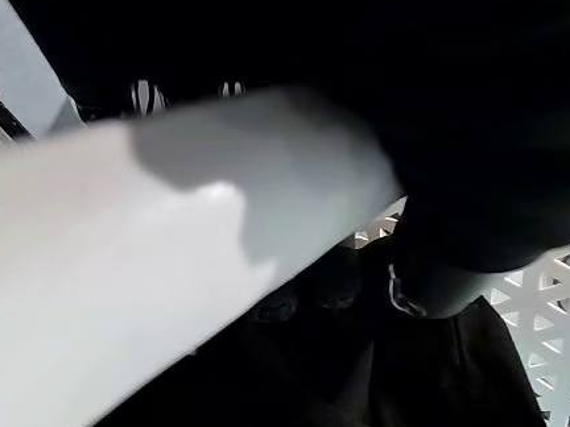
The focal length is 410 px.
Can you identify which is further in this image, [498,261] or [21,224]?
[498,261]

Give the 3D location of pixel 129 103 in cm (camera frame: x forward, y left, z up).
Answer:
(8.4, 3.2, 2.2)

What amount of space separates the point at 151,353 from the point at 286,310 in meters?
0.05

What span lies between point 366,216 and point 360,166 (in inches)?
0.51

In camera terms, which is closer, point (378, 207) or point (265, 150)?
point (265, 150)

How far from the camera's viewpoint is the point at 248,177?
0.06 metres

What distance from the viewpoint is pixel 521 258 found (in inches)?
2.89

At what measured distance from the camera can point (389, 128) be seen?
0.232 ft

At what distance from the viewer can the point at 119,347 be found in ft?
0.18

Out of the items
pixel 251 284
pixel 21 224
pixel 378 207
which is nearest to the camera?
pixel 21 224

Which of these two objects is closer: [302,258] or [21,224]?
[21,224]

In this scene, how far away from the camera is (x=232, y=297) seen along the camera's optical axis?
0.07 m

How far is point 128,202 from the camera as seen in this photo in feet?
0.17

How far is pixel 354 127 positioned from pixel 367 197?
0.56 inches

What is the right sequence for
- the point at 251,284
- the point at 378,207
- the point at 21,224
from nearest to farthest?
the point at 21,224
the point at 251,284
the point at 378,207

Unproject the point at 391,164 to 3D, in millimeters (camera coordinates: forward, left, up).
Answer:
(80, -20, 9)

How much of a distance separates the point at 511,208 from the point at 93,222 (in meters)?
0.06

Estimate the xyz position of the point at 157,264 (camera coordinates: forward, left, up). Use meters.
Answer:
(0.056, 0.018, -0.007)

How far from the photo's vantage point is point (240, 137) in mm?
65

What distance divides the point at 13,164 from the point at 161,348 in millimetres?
33

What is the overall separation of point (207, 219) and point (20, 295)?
26mm

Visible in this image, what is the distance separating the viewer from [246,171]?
63 mm

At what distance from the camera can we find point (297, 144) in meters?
0.07
